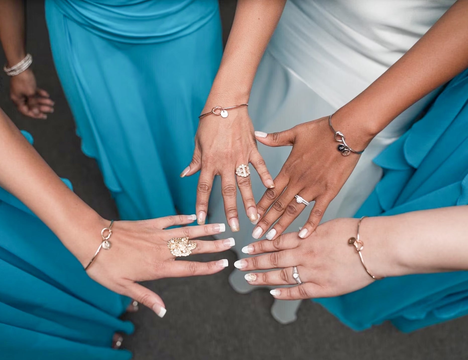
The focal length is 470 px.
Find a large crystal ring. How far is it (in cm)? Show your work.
Pixel: (181, 246)
Opposite edges: (167, 245), (196, 246)
Span in the image = sqrt((196 - 167)**2 + (246 - 245)**2) = 29 px
Real span ~ 3.8 cm
Depth = focal length * real span / span in the image = 470 * 3.8 / 29 = 61.6 cm
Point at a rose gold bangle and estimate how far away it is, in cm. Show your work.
Pixel: (360, 248)
Opposite edges: (359, 219), (374, 279)
Span in the image = sqrt((374 - 359)**2 + (279 - 219)**2) = 62 px
Real span ~ 7.5 cm
Depth = focal length * real span / span in the image = 470 * 7.5 / 62 = 56.9 cm
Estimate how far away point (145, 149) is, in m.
0.81
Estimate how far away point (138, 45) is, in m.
0.70
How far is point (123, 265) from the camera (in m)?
0.60
